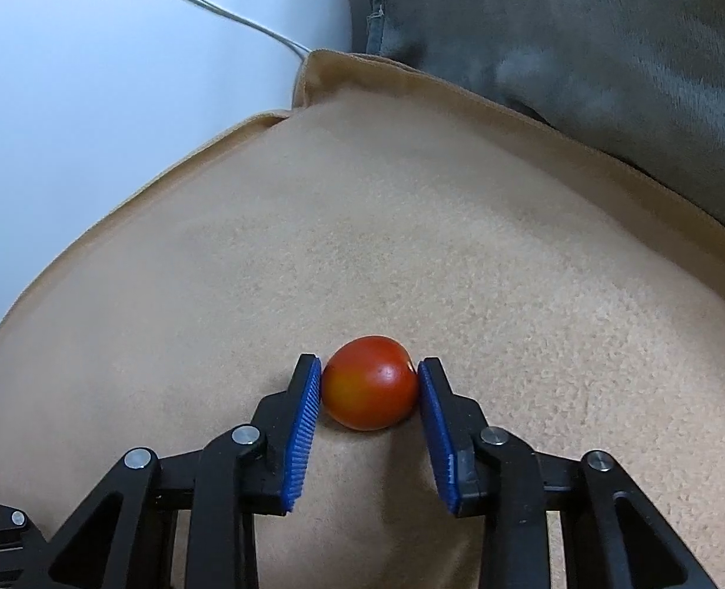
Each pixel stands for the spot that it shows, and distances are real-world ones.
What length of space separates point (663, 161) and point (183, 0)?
0.983ft

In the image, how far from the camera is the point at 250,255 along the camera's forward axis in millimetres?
181

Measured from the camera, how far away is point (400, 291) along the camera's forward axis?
152 mm

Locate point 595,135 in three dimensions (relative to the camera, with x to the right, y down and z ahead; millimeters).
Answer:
(121, -81, 146)

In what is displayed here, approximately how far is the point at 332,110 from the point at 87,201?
0.658 ft

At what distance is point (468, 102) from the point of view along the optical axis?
0.650 feet

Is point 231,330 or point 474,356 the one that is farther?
point 231,330

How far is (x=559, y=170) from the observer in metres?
0.165

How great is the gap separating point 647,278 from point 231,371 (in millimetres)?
187

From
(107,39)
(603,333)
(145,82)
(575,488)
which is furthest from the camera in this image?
(145,82)

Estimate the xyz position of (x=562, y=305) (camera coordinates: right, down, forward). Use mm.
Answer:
(81, 5, 131)

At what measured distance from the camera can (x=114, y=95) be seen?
0.575ft

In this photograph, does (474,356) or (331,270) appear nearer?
(474,356)

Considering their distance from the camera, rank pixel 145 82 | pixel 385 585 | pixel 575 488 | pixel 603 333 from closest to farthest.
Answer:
pixel 575 488, pixel 385 585, pixel 603 333, pixel 145 82

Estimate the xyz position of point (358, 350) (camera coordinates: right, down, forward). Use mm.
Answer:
(-1, 18, 115)

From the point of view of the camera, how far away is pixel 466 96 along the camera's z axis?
0.197 m

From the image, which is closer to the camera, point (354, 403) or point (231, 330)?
point (354, 403)

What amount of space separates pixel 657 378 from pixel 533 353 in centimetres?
5.5

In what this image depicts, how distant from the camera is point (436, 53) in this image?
211mm

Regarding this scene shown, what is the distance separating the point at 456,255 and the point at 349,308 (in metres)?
0.052

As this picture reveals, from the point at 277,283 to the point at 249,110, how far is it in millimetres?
169

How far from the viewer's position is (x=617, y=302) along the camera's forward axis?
124mm

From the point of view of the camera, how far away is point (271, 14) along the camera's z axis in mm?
204
